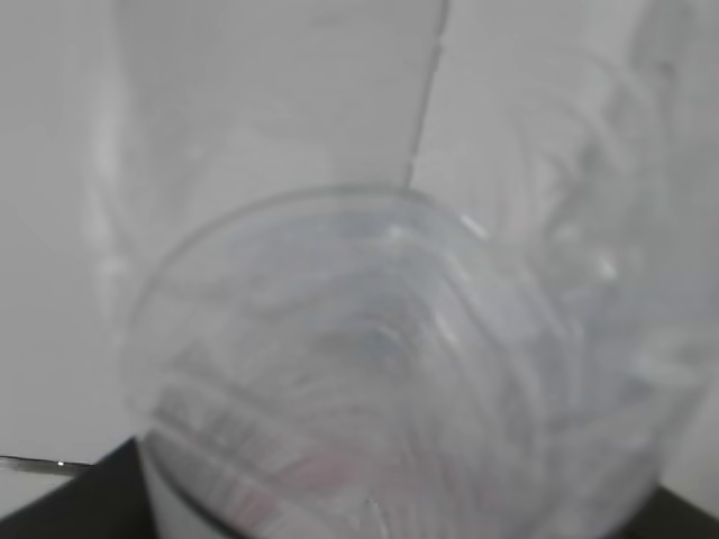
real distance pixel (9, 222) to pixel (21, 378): 7.2 cm
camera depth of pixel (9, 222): 23.6 cm
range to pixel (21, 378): 25.2 cm
